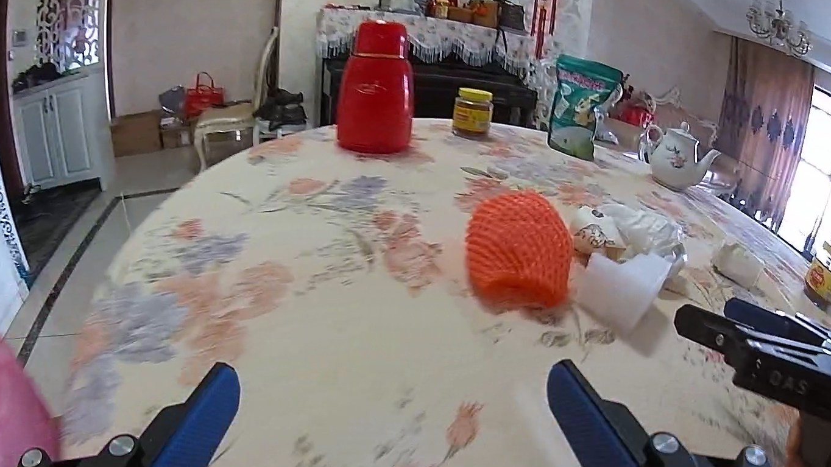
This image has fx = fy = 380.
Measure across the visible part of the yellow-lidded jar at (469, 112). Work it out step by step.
Physical size ≈ 8.9 cm
Opposite edges: (452, 110), (492, 116)
Size in the image = sqrt((492 - 452)^2 + (116 - 110)^2) = 40 px
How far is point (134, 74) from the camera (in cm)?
283.1
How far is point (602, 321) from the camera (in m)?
0.29
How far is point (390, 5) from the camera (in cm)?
224.2
